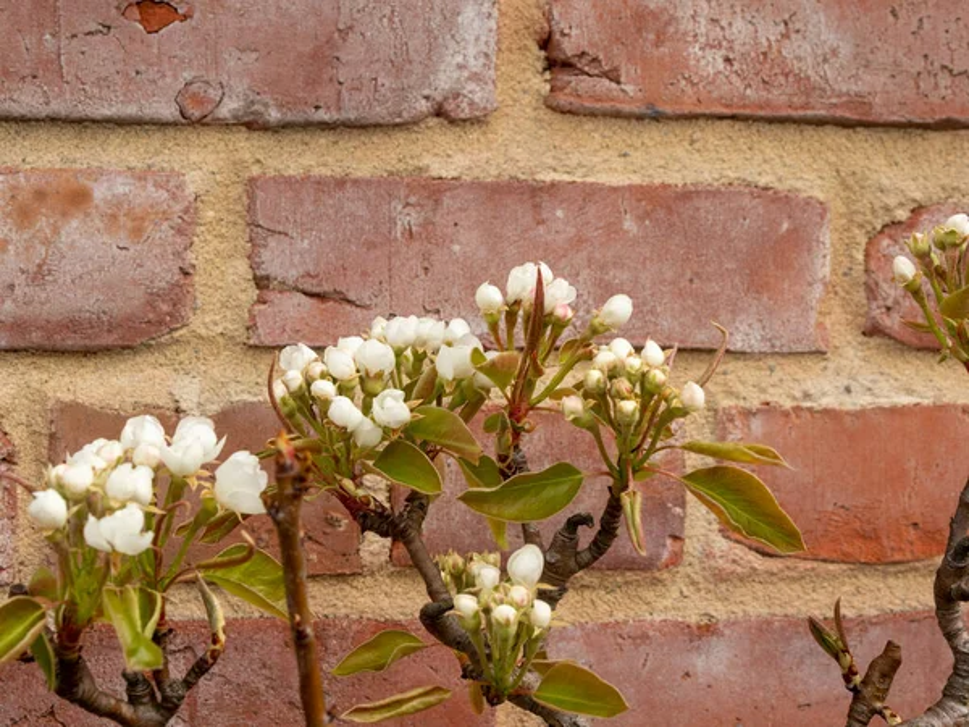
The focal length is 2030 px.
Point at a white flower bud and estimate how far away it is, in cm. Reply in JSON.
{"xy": [241, 483], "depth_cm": 63.1}
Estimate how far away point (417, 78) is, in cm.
83.8
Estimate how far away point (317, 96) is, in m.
0.833
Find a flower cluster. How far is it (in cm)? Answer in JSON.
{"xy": [136, 480], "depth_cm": 61.3}
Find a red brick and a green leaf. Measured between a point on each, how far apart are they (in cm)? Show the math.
Red brick: pixel (564, 226), depth ≈ 85.6 cm
Green leaf: pixel (528, 495), depth ≈ 67.7 cm
Offset across the image ≈ 10.3 cm
Depth offset = 85.6 − 67.7 = 17.9 cm
Distance = √(offset across the image² + depth offset²) = √(10.3² + 17.9²) = 20.7 cm
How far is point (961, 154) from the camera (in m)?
0.896
